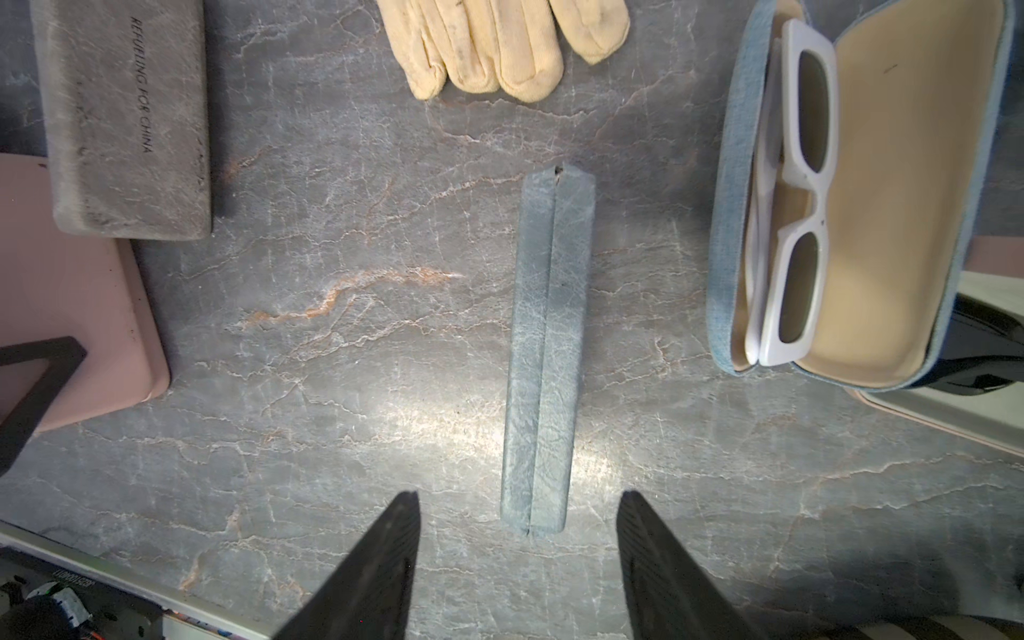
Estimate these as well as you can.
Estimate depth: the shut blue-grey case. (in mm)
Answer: 162mm
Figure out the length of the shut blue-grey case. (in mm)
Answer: 161mm
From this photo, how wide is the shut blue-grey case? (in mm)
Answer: 32mm
